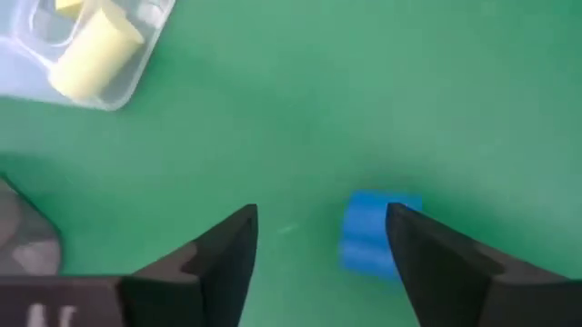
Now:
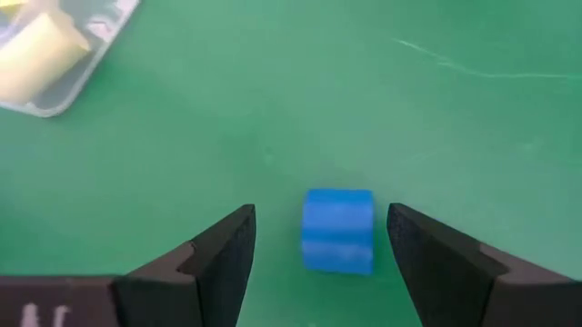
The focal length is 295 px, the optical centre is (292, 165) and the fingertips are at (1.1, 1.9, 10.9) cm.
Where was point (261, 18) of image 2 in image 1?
out of view
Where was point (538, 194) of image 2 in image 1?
out of view
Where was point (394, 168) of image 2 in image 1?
[463, 156]
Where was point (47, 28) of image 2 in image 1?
[103, 26]
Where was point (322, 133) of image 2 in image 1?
[383, 118]
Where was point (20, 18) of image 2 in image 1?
[80, 20]
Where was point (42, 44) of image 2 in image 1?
[99, 43]
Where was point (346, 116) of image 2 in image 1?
[411, 99]
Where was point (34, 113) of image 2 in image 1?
[100, 108]
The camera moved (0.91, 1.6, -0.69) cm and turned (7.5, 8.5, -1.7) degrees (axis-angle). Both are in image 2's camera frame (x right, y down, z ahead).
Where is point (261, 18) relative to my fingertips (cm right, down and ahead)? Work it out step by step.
Same point in image 1: out of view, so can't triangulate
Depth by eye ≈ 17.9 cm
Right of the camera = (x - centre x) × depth / focal length = (261 - 292) × 17.9 / 295 = -1.9 cm
Down from the camera = (y - centre y) × depth / focal length = (18 - 165) × 17.9 / 295 = -8.9 cm
Offset = (right, down, depth) - fingertips = (-1.9, -8.9, 17.9) - (1.1, 1.9, 10.9) = (-3.0, -10.8, 7.0) cm
Would closing now pinch that exact spot? no
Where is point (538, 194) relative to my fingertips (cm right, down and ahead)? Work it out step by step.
Same point in image 1: out of view, so can't triangulate
Depth by eye ≈ 12.9 cm
Right of the camera = (x - centre x) × depth / focal length = (538 - 292) × 12.9 / 295 = 10.8 cm
Down from the camera = (y - centre y) × depth / focal length = (194 - 165) × 12.9 / 295 = 1.3 cm
Offset = (right, down, depth) - fingertips = (10.8, 1.3, 12.9) - (1.1, 1.9, 10.9) = (9.7, -0.6, 2.0) cm
Would closing now pinch that exact spot? no
